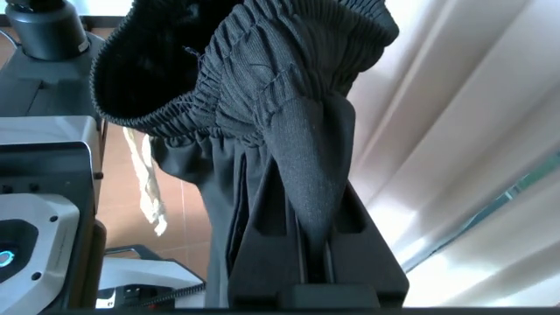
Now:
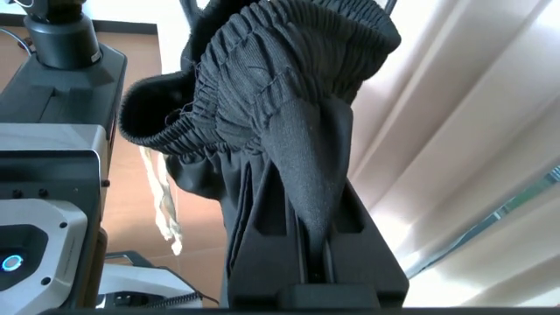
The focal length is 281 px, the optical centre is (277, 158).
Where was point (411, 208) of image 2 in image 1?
[418, 192]
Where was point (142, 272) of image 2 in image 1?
[150, 265]
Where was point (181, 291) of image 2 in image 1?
[189, 282]
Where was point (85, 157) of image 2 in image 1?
[75, 150]
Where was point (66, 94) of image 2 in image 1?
[54, 86]
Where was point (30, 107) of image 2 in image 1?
[17, 100]
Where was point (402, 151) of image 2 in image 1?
[407, 135]
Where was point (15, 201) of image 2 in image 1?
[5, 196]
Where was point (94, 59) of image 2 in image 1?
[81, 49]
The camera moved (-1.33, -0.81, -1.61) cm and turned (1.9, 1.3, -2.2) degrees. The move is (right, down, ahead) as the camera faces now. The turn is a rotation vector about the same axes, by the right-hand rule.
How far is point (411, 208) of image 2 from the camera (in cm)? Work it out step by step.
In image 1: (418, 192)
Lens distortion: small
Without the rotation = (418, 192) rotated by (-1.9, -1.3, 2.2) degrees = (409, 206)
Parallax in x = 409 - 411 = -2 px, too small to triangulate
Estimated depth ~ 99.7 cm
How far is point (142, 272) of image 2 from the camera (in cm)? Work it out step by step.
In image 1: (150, 265)
Lens distortion: small
Without the rotation = (150, 265) rotated by (-1.9, -1.3, 2.2) degrees = (136, 272)
Parallax in x = 136 - 142 = -6 px, too small to triangulate
Estimated depth ~ 86.4 cm
